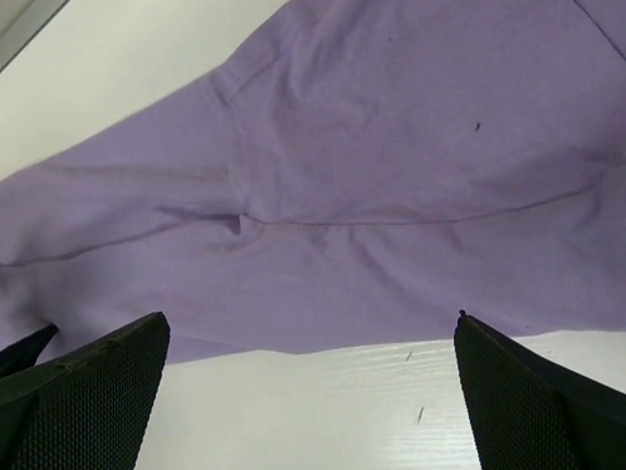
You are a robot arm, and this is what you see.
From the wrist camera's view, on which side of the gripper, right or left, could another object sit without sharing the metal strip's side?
Right.
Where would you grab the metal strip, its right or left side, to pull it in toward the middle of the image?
Right.
